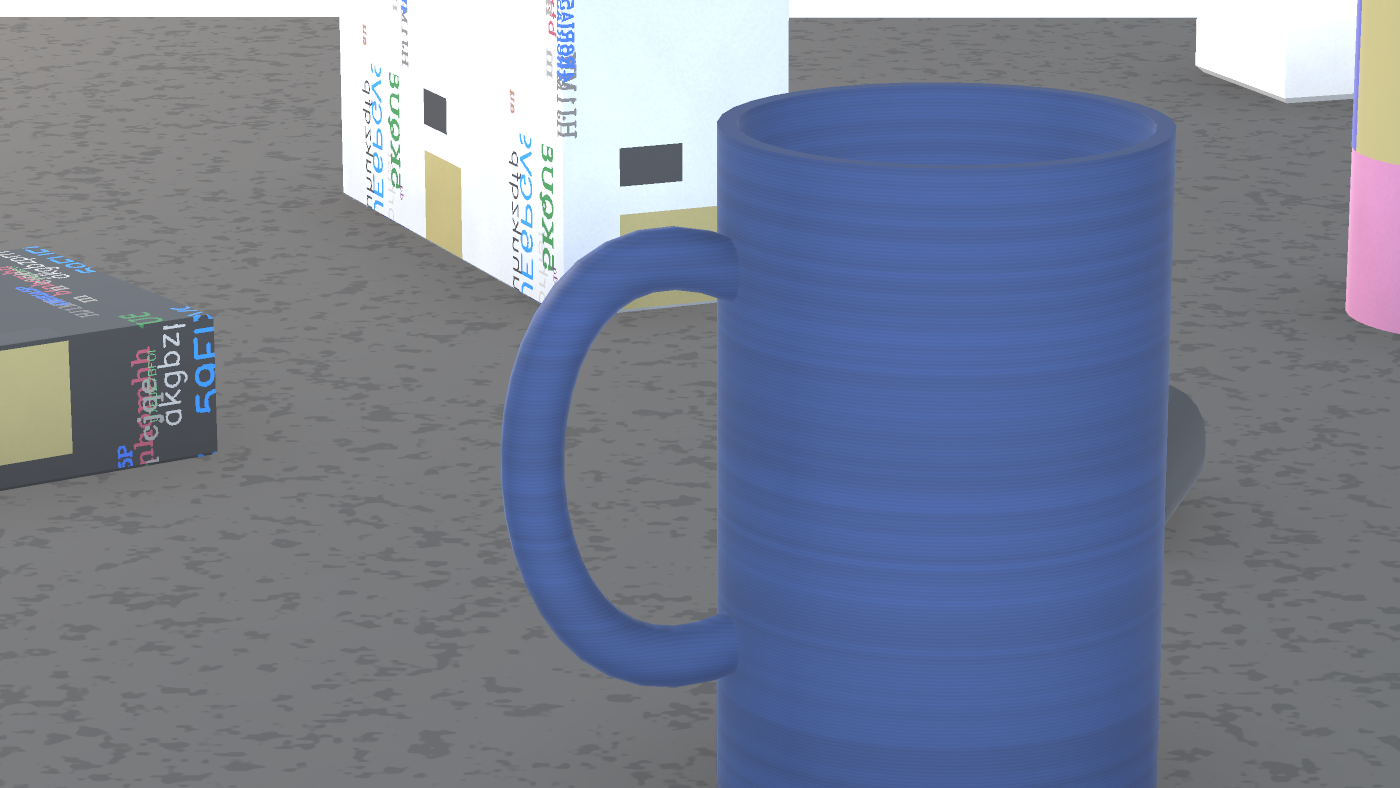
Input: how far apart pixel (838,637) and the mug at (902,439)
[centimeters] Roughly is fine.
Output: 3 cm.
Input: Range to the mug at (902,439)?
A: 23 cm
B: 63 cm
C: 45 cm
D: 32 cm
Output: B
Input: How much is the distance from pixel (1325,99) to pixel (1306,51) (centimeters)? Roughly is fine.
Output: 2 cm.
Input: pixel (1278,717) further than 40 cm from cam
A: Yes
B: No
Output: A
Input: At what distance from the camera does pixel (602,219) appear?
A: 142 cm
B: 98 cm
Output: B
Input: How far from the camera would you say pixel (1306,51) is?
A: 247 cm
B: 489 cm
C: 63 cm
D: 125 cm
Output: D
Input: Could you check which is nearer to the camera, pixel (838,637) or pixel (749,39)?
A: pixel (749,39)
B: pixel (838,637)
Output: B
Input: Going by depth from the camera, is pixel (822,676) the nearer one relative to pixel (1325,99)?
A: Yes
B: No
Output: A
